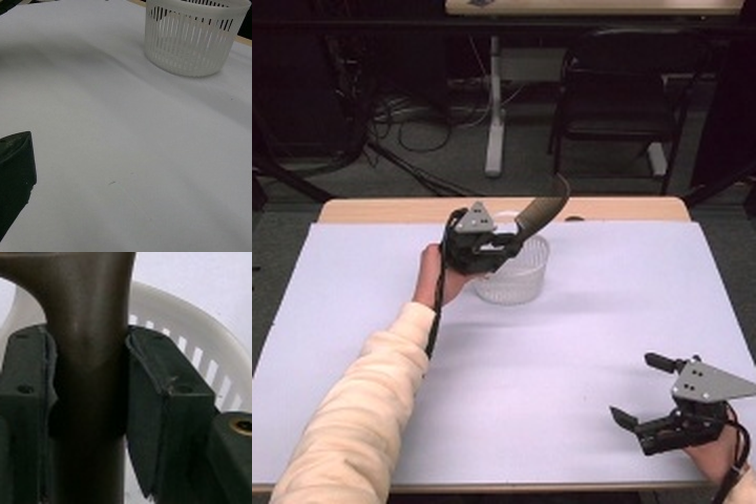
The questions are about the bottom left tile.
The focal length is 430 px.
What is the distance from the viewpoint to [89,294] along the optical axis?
9.5cm

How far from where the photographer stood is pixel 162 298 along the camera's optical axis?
0.15 metres

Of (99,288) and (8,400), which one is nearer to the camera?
(8,400)

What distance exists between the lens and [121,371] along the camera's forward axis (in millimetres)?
101

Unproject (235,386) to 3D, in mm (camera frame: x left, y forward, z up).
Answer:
(-32, 136, -3)

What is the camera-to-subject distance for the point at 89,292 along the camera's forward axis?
0.312 ft

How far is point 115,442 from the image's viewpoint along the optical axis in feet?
0.33

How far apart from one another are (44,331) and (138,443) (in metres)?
0.03

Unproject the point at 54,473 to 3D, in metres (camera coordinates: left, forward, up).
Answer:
(0.017, 0.100, -0.022)

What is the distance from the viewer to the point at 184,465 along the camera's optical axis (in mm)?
85

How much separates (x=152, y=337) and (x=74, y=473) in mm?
37

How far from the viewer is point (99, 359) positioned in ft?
0.32

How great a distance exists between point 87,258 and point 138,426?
1.51 inches

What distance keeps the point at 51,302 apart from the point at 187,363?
3.3cm

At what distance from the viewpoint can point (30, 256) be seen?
9.2cm

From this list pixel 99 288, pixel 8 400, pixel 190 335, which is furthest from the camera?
pixel 190 335

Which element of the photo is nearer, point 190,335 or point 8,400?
point 8,400

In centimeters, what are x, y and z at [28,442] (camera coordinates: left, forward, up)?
(1.8, 7.8, -1.2)

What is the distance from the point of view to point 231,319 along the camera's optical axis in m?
0.28

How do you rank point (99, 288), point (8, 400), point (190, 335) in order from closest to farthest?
point (8, 400), point (99, 288), point (190, 335)

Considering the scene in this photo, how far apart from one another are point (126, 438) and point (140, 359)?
0.02m
